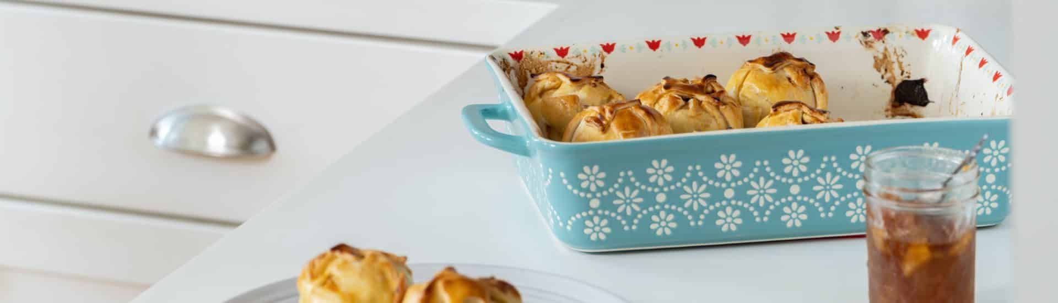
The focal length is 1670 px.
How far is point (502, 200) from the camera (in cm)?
128.3
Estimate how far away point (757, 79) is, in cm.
125.0
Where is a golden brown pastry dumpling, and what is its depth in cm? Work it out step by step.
Location: (693, 104)
Endpoints: (639, 93), (740, 114)
Size in the image = sqrt((740 - 639)^2 + (114 - 93)^2) = 103 px
Real size ≈ 7.5 cm
Distance from the camera = focal length * real size / size in the image = 1670 * 7.5 / 103 = 121.6 cm
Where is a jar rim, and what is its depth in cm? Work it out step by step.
Location: (919, 191)
Endpoints: (864, 171), (977, 179)
Size in the image = sqrt((977 - 864)^2 + (179 - 171)^2) = 113 px
Real size ≈ 6.5 cm
Distance from the camera = focal length * real size / size in the image = 1670 * 6.5 / 113 = 96.1 cm
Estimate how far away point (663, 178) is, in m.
1.136
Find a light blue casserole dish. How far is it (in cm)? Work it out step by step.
Location: (746, 160)
Endpoints: (479, 139), (1008, 109)
Size in the image = sqrt((1008 - 479)^2 + (139 - 109)^2) = 530 px
Real size ≈ 36.6 cm
Distance from the camera = focal length * real size / size in the image = 1670 * 36.6 / 530 = 115.3 cm
